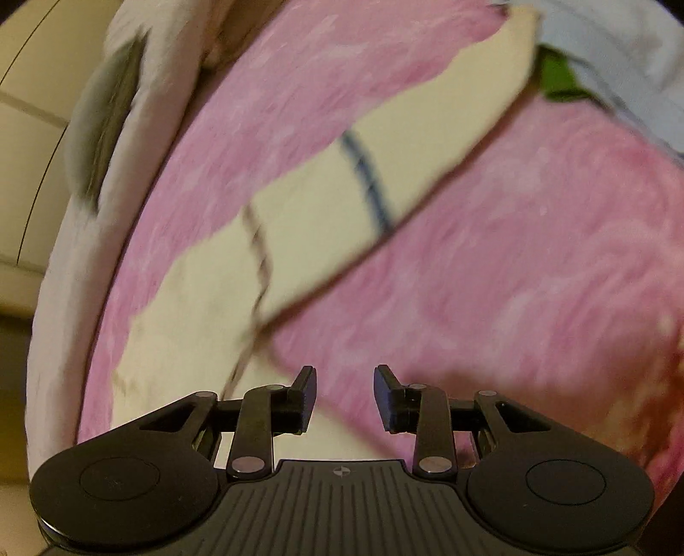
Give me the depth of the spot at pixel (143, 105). The spot at pixel (143, 105) sits about 447 millimetres away.
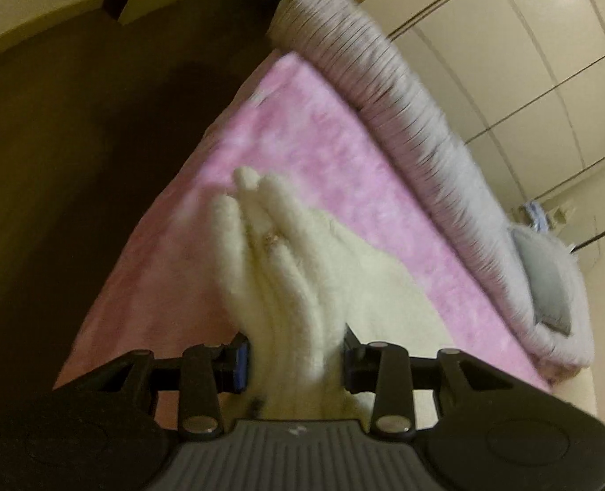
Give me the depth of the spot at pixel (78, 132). The spot at pixel (78, 132) sits about 762 millimetres away.
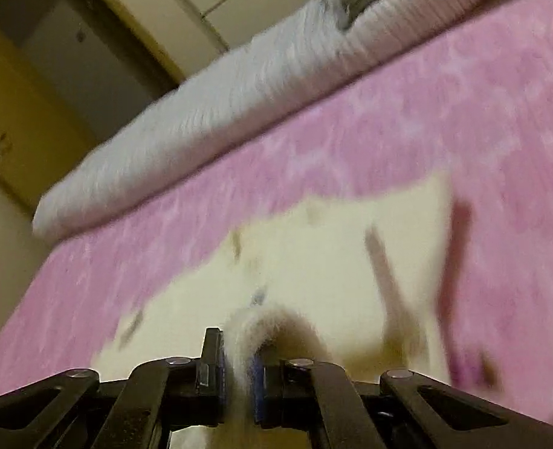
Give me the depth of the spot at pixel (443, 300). The spot at pixel (443, 300) sits about 312 millimetres away.
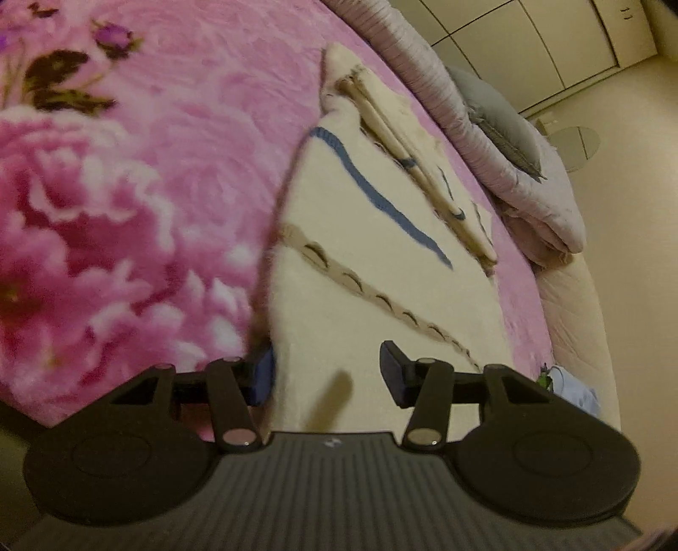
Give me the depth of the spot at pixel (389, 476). The spot at pixel (389, 476) sits about 49 millimetres away.
